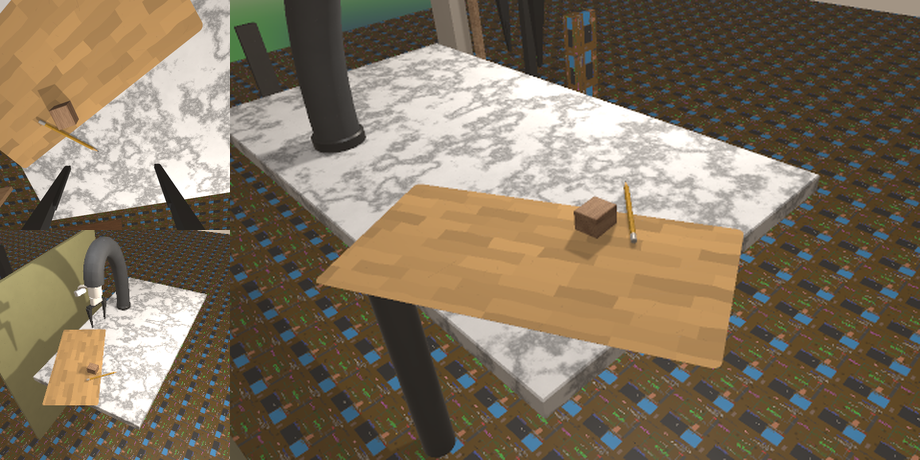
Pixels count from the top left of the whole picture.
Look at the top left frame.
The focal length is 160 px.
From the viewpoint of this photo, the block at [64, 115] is 12.3 in away.
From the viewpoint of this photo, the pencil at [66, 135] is 14.0 in away.
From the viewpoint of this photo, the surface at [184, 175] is 16.1 in away.
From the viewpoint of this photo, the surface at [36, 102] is 13.2 in away.
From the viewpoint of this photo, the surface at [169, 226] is 73.0 in away.
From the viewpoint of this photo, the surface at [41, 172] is 15.9 in away.
